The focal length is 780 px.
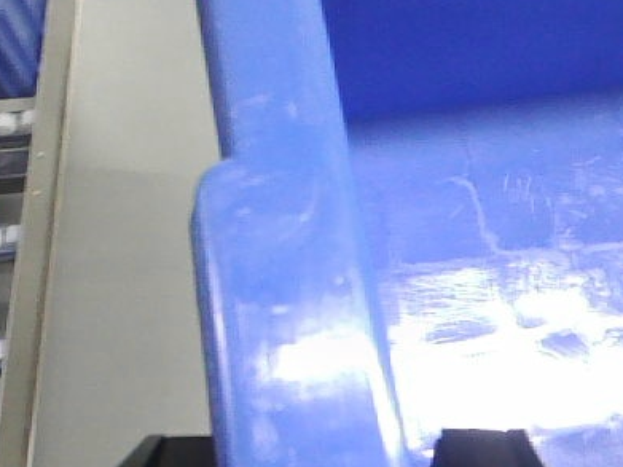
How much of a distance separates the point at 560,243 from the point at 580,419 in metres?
0.065

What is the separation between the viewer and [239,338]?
0.098 m

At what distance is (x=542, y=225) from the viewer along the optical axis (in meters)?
0.295

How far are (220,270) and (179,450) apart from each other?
0.082 feet

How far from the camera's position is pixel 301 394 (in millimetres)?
94

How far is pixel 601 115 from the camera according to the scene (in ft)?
1.023

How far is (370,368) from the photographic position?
0.318 feet

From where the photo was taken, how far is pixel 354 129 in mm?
304

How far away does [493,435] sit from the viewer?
0.102m

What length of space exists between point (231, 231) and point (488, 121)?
220mm

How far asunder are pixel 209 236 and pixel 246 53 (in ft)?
0.119

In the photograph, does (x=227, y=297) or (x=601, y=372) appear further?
(x=601, y=372)

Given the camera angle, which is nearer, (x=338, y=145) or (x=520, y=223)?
(x=338, y=145)

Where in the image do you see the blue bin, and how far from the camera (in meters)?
[595,306], 0.287 meters

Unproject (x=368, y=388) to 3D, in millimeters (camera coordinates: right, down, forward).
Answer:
(7, 19, 95)

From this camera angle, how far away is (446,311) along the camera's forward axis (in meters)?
0.284

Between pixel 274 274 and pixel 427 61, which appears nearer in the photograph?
pixel 274 274

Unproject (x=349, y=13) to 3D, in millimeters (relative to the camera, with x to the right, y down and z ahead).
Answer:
(12, -68, 244)
